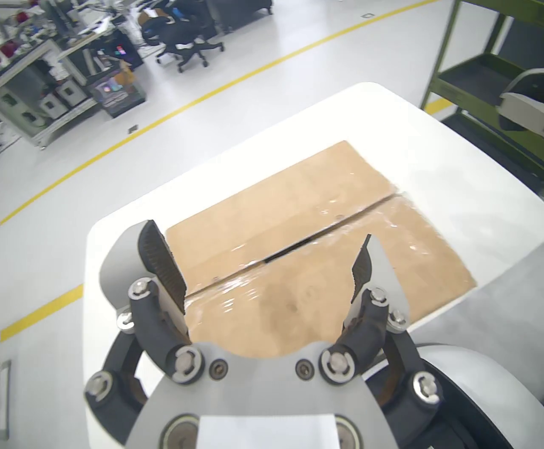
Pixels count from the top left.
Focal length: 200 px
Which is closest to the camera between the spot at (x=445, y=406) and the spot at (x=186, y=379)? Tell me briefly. The closer one is the spot at (x=186, y=379).
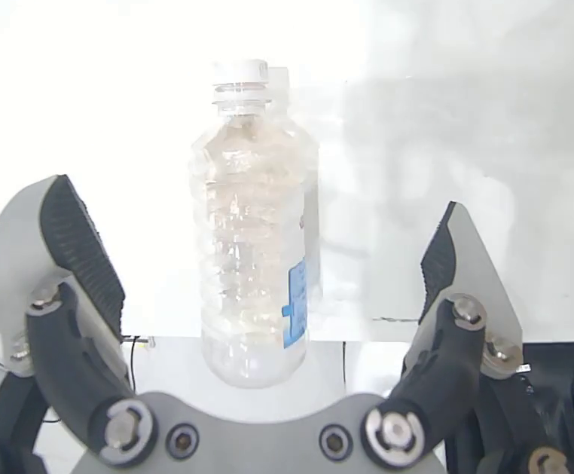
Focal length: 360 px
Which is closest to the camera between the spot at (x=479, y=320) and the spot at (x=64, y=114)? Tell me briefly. The closer one is the spot at (x=479, y=320).
